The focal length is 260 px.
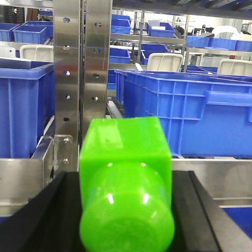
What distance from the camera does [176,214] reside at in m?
0.084

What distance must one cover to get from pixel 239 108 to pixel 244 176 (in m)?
0.143

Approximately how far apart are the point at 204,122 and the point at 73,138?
27.5 centimetres

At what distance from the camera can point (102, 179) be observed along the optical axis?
80mm

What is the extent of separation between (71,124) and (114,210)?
1.564ft

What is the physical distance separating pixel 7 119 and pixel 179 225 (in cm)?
38.7

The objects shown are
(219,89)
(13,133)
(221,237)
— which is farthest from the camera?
(219,89)

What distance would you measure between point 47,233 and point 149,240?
31 mm

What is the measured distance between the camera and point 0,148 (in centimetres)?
42.8

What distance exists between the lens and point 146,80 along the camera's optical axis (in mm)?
507

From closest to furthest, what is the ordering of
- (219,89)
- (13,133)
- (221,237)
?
(221,237), (13,133), (219,89)

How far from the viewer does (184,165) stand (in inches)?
22.06

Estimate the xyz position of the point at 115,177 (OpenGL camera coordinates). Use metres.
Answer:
(-0.003, -0.016, -0.079)

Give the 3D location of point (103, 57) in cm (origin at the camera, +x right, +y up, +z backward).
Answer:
(-4.7, 13.9, -52.3)

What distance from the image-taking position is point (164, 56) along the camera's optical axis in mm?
2482

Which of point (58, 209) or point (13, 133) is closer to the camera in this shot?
point (58, 209)

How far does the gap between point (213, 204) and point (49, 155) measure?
0.442 meters

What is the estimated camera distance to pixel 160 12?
1.049 m

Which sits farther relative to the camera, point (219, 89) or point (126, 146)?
point (219, 89)

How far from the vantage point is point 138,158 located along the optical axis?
84 mm

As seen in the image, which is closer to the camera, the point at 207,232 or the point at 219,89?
the point at 207,232

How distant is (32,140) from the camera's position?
468mm

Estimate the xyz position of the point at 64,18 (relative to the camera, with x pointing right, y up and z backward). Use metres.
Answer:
(-0.110, 0.194, -0.459)
